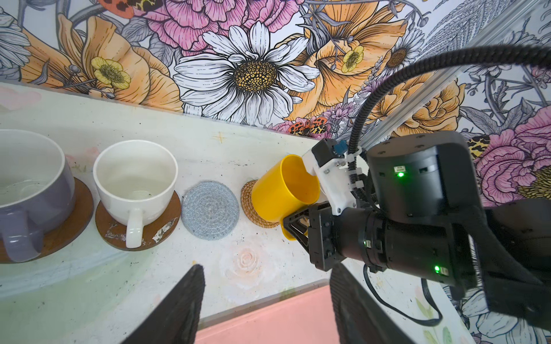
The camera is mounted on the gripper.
1. distance from fingertips to the brown disc at (110,229)?
28 centimeters
2. How far are the tips of the gripper jaws from the rattan coaster at (248,205)?
31 centimeters
3. Is the yellow mug at (282,191) to your left, gripper-wise? Reply YES or NO.
NO
4. Measured only along the gripper's pointing direction, how far away from the fingertips is the yellow mug at (282,191)?
19 centimeters
